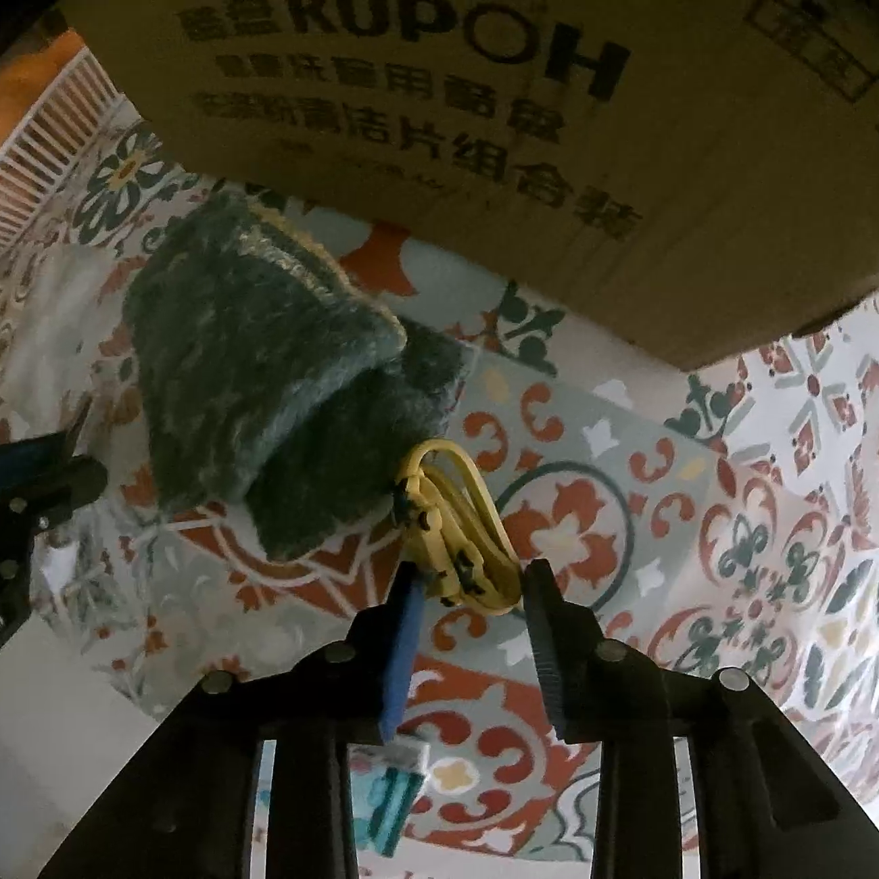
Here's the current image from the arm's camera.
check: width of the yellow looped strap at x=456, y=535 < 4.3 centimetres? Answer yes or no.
yes
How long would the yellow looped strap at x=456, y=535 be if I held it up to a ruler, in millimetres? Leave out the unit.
54
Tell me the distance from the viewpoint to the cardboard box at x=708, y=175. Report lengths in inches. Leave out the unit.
1.9
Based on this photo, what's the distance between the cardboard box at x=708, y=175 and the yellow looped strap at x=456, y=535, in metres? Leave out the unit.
0.104
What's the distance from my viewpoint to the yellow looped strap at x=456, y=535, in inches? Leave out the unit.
4.5
